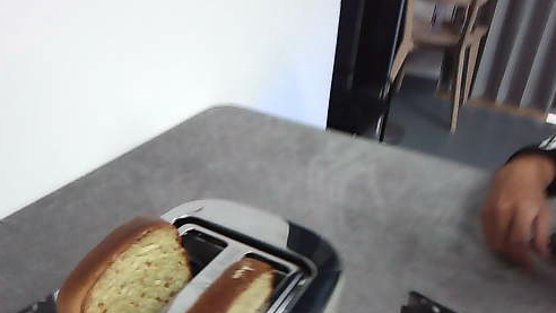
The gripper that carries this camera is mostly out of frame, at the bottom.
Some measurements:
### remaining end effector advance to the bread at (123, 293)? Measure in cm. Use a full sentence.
The forward offset of the bread at (123, 293) from the gripper's fingertips along the gripper's axis is 17.0 cm.

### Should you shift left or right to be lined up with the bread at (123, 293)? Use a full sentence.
To bring the tool in line with the bread at (123, 293), nudge it left.

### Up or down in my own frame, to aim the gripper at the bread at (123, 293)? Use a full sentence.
In the tool frame, the vertical direction toward the bread at (123, 293) is down.

